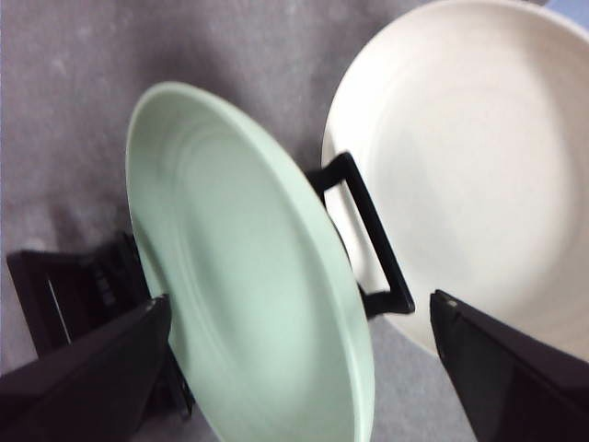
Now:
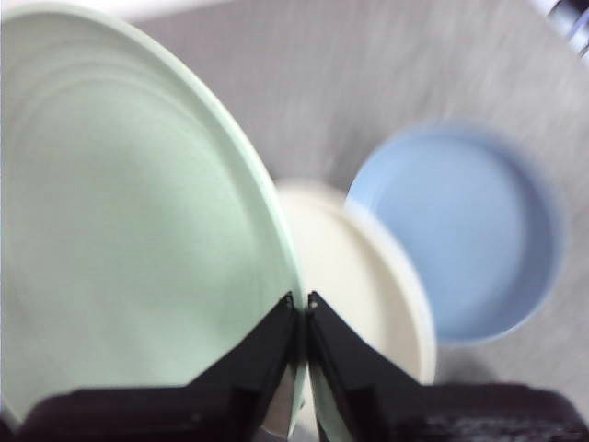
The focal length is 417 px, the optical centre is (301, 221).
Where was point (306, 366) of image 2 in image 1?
on the gripper
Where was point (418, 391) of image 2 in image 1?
on the gripper
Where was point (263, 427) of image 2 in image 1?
on the gripper
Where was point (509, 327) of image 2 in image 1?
out of view
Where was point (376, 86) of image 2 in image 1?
out of view
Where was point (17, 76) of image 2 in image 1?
out of view
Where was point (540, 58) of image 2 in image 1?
out of view
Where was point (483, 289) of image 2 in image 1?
out of view
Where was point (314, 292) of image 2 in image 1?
on the gripper
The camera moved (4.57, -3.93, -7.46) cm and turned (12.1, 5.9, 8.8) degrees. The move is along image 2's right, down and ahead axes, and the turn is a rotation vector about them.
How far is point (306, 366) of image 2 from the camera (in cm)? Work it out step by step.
In image 1: it moves with the camera, so can't triangulate
Depth ~ 12.2 cm
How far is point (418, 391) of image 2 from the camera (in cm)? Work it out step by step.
In image 1: it moves with the camera, so can't triangulate
Depth ~ 5.7 cm
